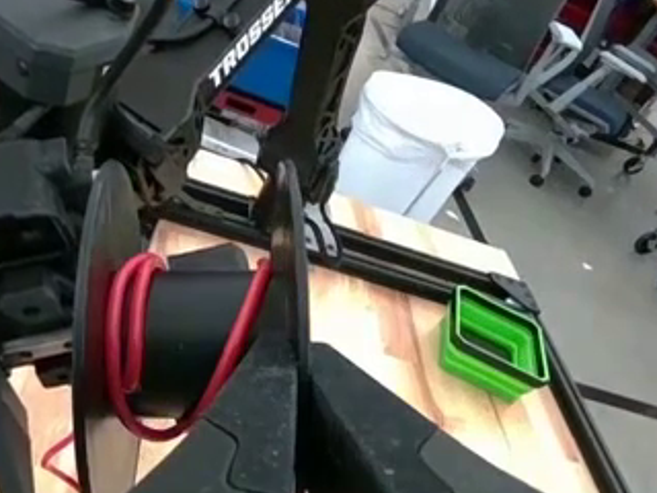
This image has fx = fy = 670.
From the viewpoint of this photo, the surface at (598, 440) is 0.76 metres away.
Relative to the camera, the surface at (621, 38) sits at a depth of 4.01 metres.
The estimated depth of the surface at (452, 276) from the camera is 0.91 metres.
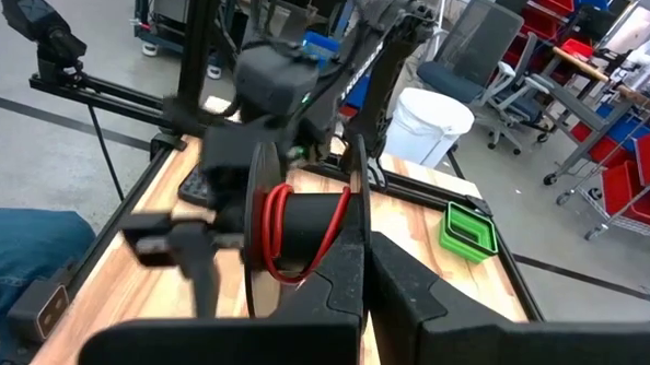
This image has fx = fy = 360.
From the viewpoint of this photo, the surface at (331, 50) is 2.29 metres away.
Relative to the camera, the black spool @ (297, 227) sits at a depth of 0.16 metres.
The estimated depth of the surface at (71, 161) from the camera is 1.58 metres.
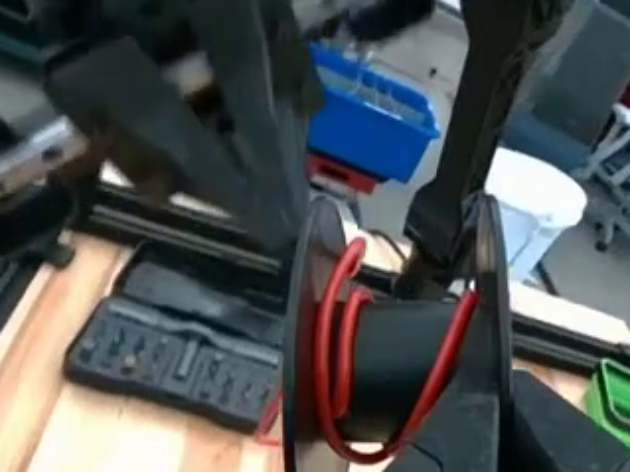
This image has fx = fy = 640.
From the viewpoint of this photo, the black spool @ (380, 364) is 0.12 metres away.
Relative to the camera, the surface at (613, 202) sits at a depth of 3.72 metres.
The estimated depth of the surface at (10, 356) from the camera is 0.50 metres.
